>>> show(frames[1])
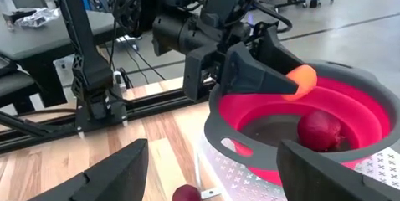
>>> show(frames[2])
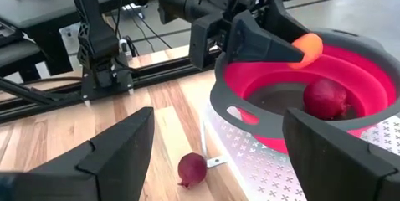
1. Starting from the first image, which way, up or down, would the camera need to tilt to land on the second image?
down
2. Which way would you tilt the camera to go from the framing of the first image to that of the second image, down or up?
down
